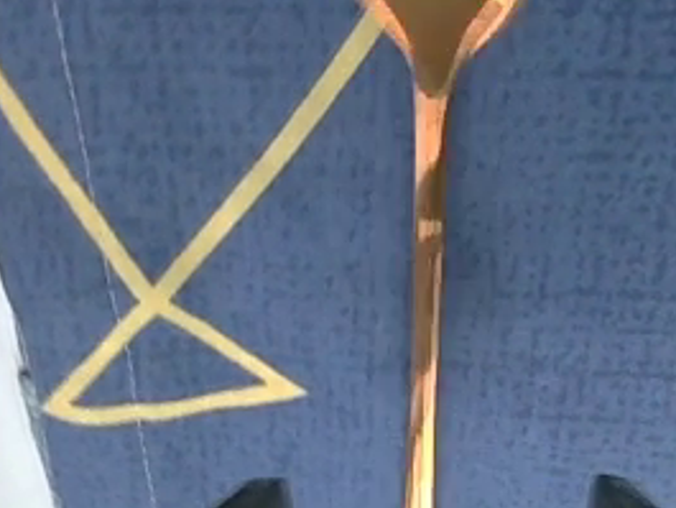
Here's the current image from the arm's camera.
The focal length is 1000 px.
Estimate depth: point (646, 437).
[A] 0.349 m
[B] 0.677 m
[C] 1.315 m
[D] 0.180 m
D

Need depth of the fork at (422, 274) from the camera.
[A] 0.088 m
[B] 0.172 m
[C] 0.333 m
B

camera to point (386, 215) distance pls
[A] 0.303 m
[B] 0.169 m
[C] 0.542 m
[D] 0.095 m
B

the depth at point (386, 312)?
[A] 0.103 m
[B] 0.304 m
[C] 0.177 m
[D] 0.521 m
C

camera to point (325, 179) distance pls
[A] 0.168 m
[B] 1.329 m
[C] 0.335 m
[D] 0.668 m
A

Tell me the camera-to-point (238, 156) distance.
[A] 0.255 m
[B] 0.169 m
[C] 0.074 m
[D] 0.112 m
B

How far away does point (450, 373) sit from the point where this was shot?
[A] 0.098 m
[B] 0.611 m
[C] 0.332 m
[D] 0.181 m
D

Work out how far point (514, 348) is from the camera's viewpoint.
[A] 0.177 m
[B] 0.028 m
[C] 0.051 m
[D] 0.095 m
A

